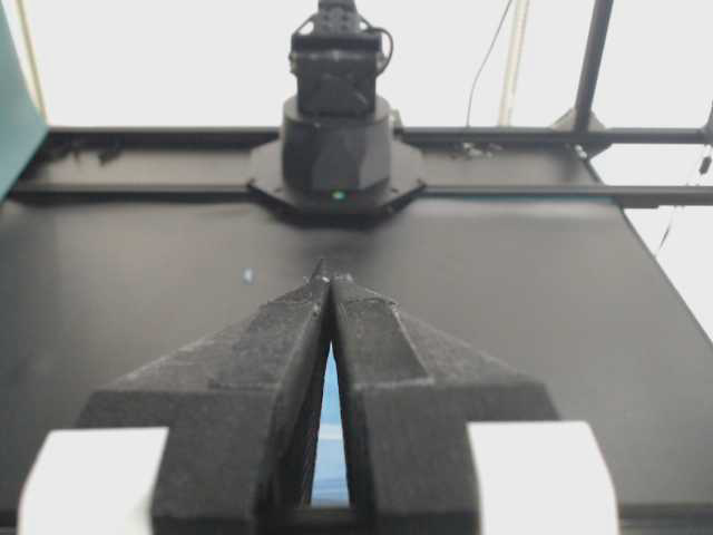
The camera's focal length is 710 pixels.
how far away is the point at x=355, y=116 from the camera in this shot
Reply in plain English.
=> About 71.7 cm.
